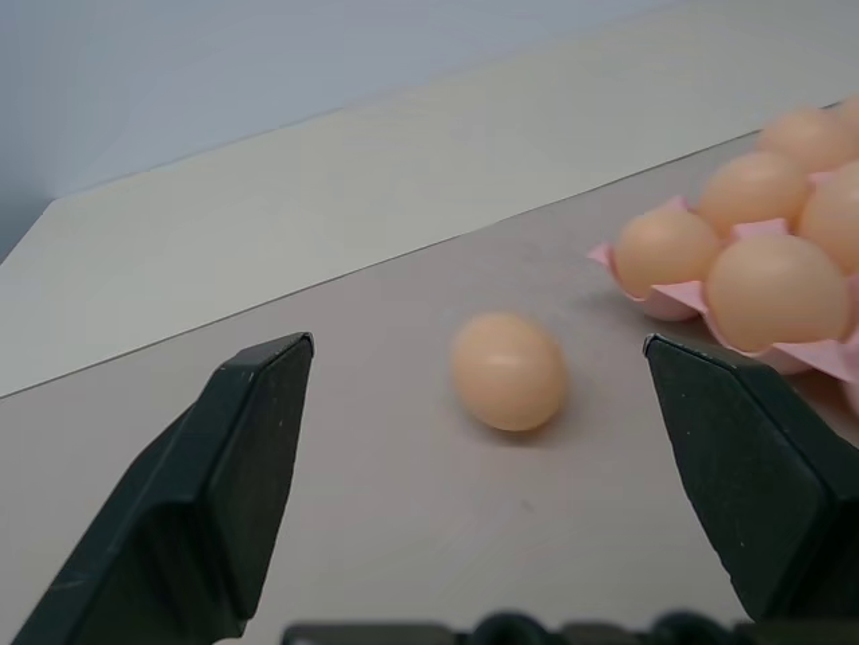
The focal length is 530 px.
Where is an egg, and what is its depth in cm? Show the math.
Pixel: (506, 372)
Edge pixels: (510, 312), (510, 432)
Size in pixels = 432 − 312 = 120 px
True size ≈ 4.3 cm
Depth = focal length × true size / size in pixels = 530 × 4.3 / 120 = 19.0 cm
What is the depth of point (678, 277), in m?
0.190
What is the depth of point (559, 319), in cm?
23.6
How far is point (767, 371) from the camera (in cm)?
7.6
